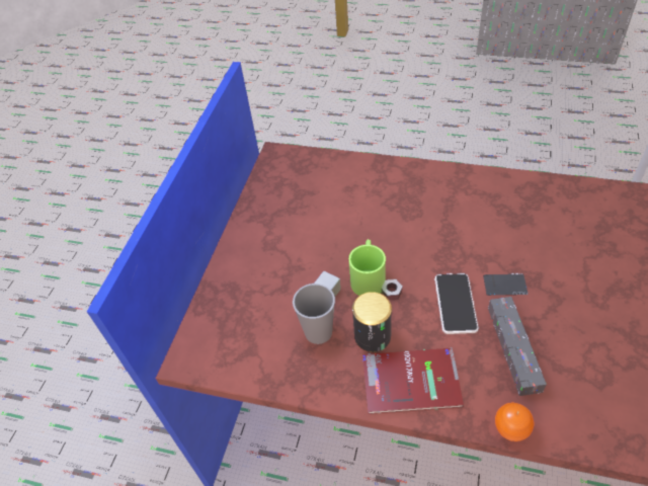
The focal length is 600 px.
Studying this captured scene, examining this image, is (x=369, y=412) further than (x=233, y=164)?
No

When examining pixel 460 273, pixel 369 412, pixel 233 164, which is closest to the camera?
pixel 369 412

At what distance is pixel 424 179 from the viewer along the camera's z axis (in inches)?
59.06

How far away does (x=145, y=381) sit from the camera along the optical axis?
1.22m

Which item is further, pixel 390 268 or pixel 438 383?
pixel 390 268

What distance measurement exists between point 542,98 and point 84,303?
2108 millimetres

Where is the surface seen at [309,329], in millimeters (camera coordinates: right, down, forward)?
(-29, 168, 1171)

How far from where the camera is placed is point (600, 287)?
1.26 metres

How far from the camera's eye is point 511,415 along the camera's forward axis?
3.393 feet

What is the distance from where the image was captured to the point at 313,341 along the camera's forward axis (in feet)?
3.99

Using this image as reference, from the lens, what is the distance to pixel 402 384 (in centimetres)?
114.0

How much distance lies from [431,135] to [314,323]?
1.66 m

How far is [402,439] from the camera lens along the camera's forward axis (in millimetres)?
1756

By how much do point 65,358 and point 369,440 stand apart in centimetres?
104.9

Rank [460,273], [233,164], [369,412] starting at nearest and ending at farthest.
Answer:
[369,412] → [460,273] → [233,164]

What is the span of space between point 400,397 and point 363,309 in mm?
177

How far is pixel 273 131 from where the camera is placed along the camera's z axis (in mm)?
2706

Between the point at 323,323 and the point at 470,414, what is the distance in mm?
317

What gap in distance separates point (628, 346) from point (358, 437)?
86.0 cm

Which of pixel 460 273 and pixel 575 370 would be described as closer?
pixel 575 370

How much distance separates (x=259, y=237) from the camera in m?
1.42

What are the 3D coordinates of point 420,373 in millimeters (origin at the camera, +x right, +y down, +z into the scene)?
(185, 249, 1152)

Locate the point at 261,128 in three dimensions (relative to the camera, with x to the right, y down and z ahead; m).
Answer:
(-0.282, -0.520, 2.726)
